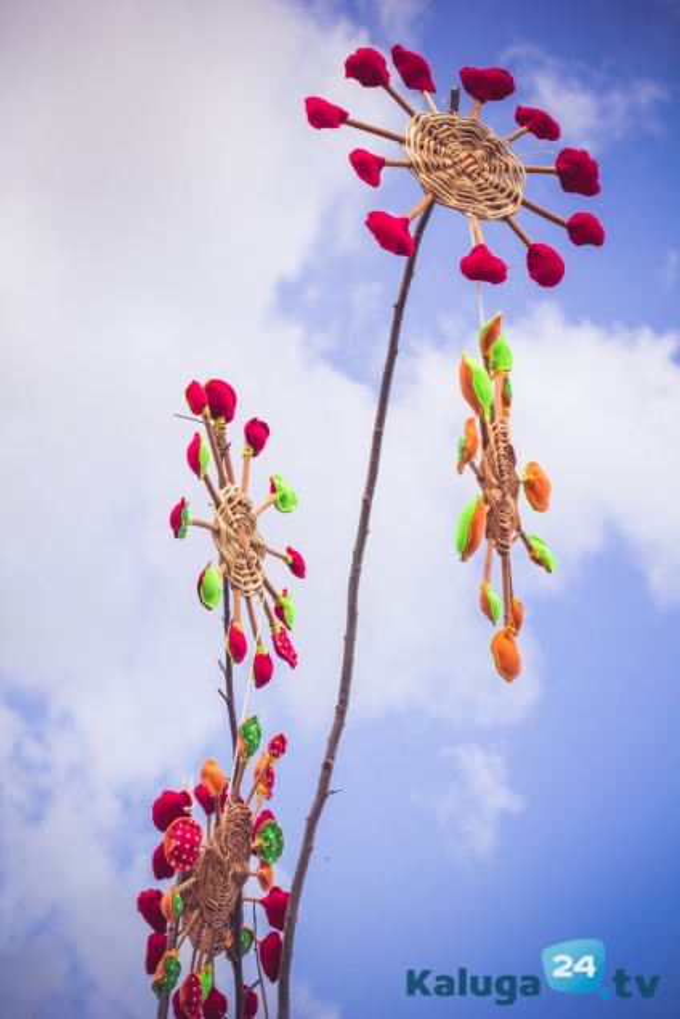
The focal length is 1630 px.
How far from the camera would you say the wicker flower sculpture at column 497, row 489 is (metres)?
Approximately 3.40 meters

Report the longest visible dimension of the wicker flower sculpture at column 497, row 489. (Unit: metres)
Approximately 0.74 meters

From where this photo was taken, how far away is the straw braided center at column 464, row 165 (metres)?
Approximately 3.39 meters

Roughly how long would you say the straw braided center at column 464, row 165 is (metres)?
Approximately 0.28 meters

